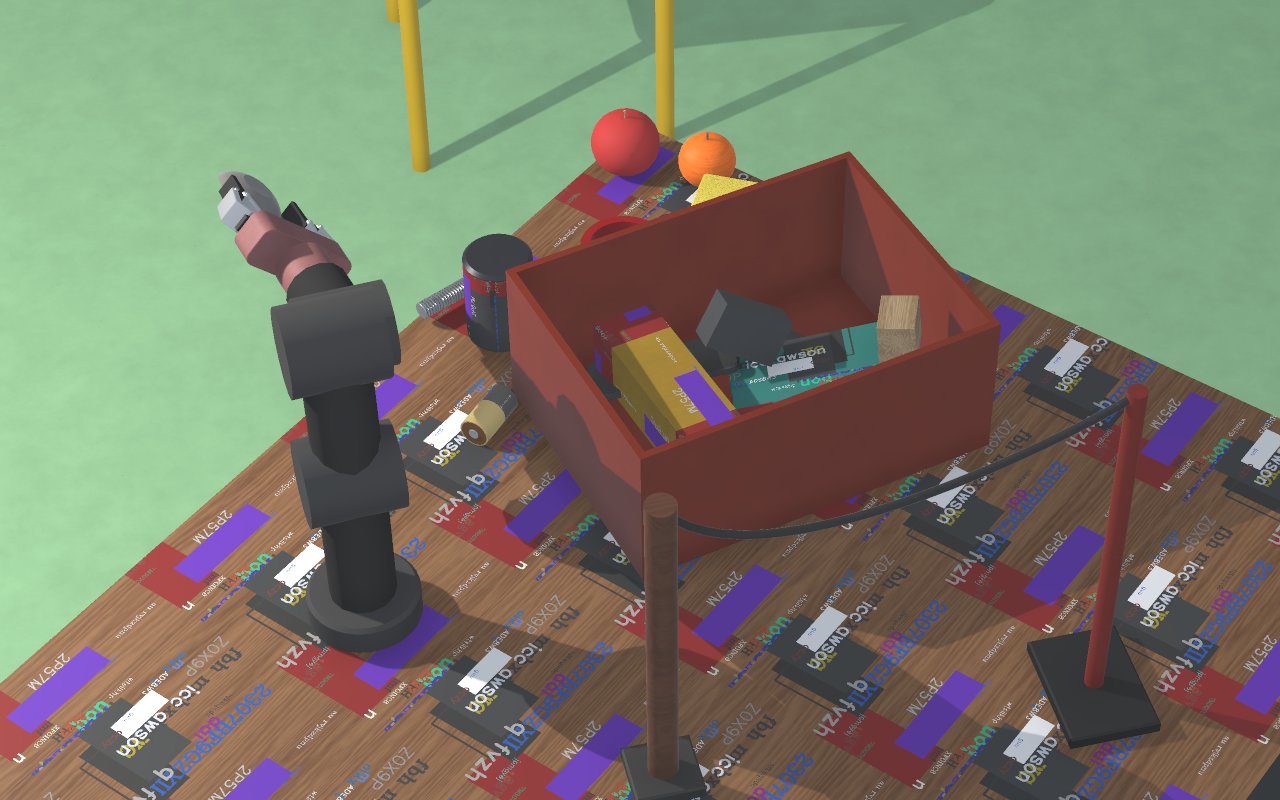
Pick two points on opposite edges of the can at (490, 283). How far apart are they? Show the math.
Actual size ≈ 12.1 cm
Opposite edges: (475, 343), (503, 234)
Apparent size = √((503 − 475)² + (343 − 234)²) = 113 px
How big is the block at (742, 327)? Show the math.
Actual size ≈ 8.7 cm
Opposite edges: (703, 315), (784, 340)
Apparent size = √((784 − 703)² + (340 − 315)²) = 85 px
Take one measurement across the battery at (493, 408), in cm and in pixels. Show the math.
Actual size ≈ 6.9 cm
Opposite edges: (468, 440), (509, 390)
Apparent size = √((509 − 468)² + (440 − 390)²) = 65 px
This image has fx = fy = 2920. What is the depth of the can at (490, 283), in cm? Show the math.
Depth = focal length × actual size ÷ apparent size = 2920 × 12.1 ÷ 113 = 312.7 cm
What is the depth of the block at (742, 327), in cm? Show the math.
Depth = focal length × actual size ÷ apparent size = 2920 × 8.7 ÷ 85 = 298.9 cm
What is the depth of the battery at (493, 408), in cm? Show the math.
Depth = focal length × actual size ÷ apparent size = 2920 × 6.9 ÷ 65 = 310.0 cm
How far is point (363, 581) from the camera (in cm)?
277.3
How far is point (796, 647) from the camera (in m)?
2.813
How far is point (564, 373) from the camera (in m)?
2.884
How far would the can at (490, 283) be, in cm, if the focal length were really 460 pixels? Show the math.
Depth = focal length × actual size ÷ apparent size = 460 × 12.1 ÷ 113 = 49.3 cm
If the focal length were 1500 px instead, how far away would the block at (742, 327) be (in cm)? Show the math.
Depth = focal length × actual size ÷ apparent size = 1500 × 8.7 ÷ 85 = 153.5 cm
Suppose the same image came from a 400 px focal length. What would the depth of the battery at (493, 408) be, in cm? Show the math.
Depth = focal length × actual size ÷ apparent size = 400 × 6.9 ÷ 65 = 42.5 cm
